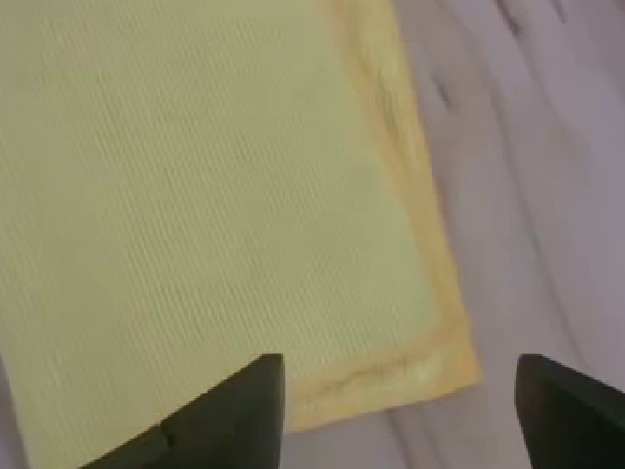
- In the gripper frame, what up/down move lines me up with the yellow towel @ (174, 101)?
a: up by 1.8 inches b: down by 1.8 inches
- a
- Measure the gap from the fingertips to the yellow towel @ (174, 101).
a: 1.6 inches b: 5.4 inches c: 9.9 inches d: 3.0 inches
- b
